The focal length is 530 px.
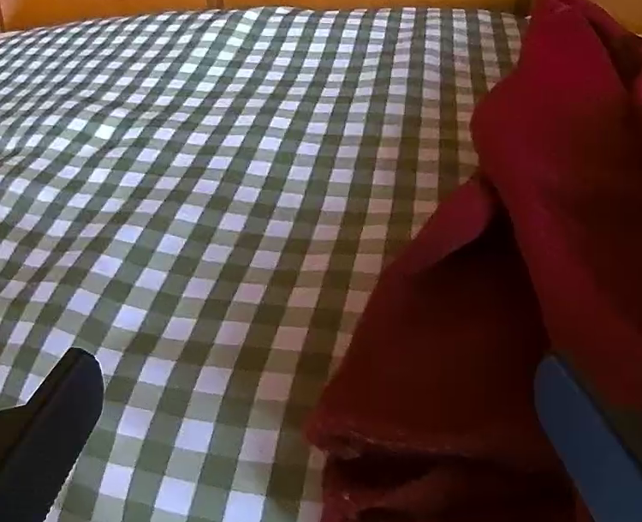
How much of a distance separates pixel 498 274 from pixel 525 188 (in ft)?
0.140

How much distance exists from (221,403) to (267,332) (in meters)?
0.043

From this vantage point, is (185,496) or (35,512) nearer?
(35,512)

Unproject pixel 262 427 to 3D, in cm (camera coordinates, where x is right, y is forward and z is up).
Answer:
(-2.4, 21.2, -6.9)

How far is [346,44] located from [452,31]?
118 mm

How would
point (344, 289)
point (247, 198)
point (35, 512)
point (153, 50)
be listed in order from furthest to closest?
1. point (153, 50)
2. point (247, 198)
3. point (344, 289)
4. point (35, 512)

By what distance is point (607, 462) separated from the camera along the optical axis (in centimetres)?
7.7

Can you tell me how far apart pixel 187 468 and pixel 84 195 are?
195mm

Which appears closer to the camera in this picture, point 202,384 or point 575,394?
point 575,394

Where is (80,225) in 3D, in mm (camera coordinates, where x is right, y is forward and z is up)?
(-144, 294, 19)

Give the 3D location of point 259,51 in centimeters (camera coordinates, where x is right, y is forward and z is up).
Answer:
(-5.7, 46.5, 19.4)

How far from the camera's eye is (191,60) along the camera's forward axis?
45.6 cm

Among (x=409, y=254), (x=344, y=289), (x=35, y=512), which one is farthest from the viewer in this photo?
(x=344, y=289)

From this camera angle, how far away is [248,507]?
0.190 metres

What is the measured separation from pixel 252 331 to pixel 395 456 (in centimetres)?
10.0

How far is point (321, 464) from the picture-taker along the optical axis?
0.656ft

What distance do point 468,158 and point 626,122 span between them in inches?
4.29

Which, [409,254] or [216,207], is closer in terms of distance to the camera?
[409,254]

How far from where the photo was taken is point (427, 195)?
12.31 inches

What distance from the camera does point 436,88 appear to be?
0.409 meters

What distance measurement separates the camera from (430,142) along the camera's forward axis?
0.353 m

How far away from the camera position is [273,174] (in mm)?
332

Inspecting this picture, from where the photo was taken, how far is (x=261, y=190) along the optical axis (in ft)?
1.057
